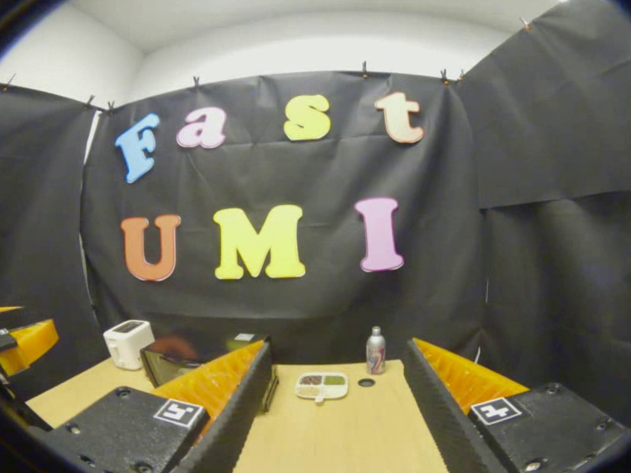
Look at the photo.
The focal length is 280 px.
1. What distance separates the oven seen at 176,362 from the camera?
Roughly 22.5in.
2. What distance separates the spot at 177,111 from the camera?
Roughly 38.4in.
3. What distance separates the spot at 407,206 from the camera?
Roughly 37.9in.
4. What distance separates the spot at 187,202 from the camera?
Roughly 38.3in.
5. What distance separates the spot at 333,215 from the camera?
Roughly 39.1in.
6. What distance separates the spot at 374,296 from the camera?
Roughly 38.2in.
